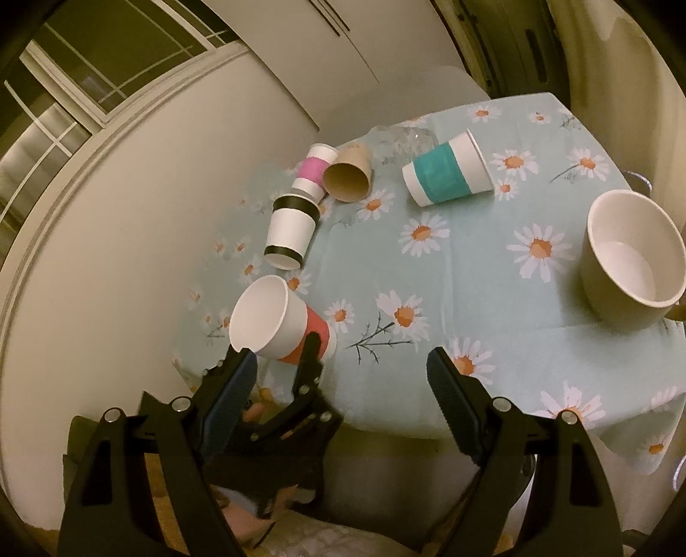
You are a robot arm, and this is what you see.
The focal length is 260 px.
(1) Tell me the distance between the camera and pixel (413, 492). Measure in cm.
Solution: 45.1
(2) Where along the depth axis is pixel (398, 472), counting from the camera, in cm?
Solution: 49.7
(3) Please compute the straight-line distance between pixel (478, 150) and pixel (205, 363). Measure in cm.
Solution: 48.6
(4) How far away from the viewer does pixel (205, 363) sit, in cm?
Solution: 39.2
(5) What depth does the camera see pixel (478, 150) at, in cm?
Solution: 20.5
(6) Who is nearer to the camera, pixel (167, 371) or pixel (407, 175)?
Solution: pixel (407, 175)
(7) how far away is pixel (405, 218) from the camera in this shot
Measure in cm.
Solution: 30.6
